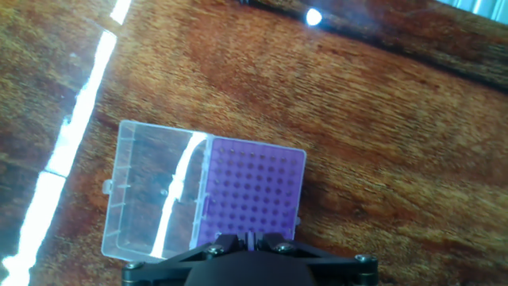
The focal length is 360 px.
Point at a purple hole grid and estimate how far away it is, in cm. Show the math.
Position in the image: (256, 169)
Opposite edges: (205, 190), (297, 204)
Size in pixels = √((297 − 205)² + (204 − 190)²) = 93 px
True size ≈ 7.9 cm
Distance from the camera = focal length × true size / size in pixels = 360 × 7.9 / 93 = 30.6 cm
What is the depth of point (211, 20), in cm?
34.9
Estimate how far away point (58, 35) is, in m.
0.350
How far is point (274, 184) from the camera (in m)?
0.304
